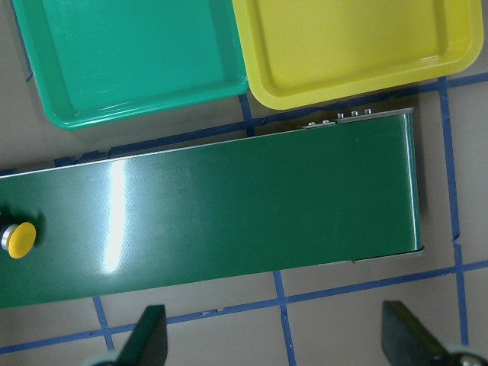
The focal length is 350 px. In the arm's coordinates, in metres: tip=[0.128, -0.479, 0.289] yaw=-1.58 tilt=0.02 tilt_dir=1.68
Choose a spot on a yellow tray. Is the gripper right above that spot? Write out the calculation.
Yellow tray: at (313, 51)
Spot straight below the gripper: (260, 212)
Offset right in the picture ≈ 0.066 m
Offset up in the picture ≈ 0.182 m
Picture right, in the arm's axes = (cos(yaw), sin(yaw)) = (cos(-1.58), sin(-1.58)) = (-0.009, -1.000)
Picture up, in the arm's axes = (-sin(yaw), cos(yaw)) = (1.000, -0.009)
Move = offset right * picture right + offset up * picture up = 0.066 * (-0.009, -1.000) + 0.182 * (1.000, -0.009) = (0.181, -0.068) m
New position = tip + move = (0.128, -0.479) + (0.181, -0.068) = (0.309, -0.547) m
Length of the move = sqrt(0.181^2 + (-0.068)^2) = 0.193 m
Lined up (within 0.02 m)? 0.193 >= 0.02, so no
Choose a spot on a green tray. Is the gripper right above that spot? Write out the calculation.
Green tray: at (110, 60)
Spot straight below the gripper: (260, 212)
Offset right in the picture ≈ -0.174 m
Offset up in the picture ≈ 0.176 m
Picture right, in the arm's axes = (cos(yaw), sin(yaw)) = (cos(-1.58), sin(-1.58)) = (-0.009, -1.000)
Picture up, in the arm's axes = (-sin(yaw), cos(yaw)) = (1.000, -0.009)
Move = offset right * picture right + offset up * picture up = -0.174 * (-0.009, -1.000) + 0.176 * (1.000, -0.009) = (0.178, 0.172) m
New position = tip + move = (0.128, -0.479) + (0.178, 0.172) = (0.306, -0.307) m
Length of the move = sqrt(0.178^2 + 0.172^2) = 0.248 m
Lined up (within 0.02 m)? 0.248 >= 0.02, so no
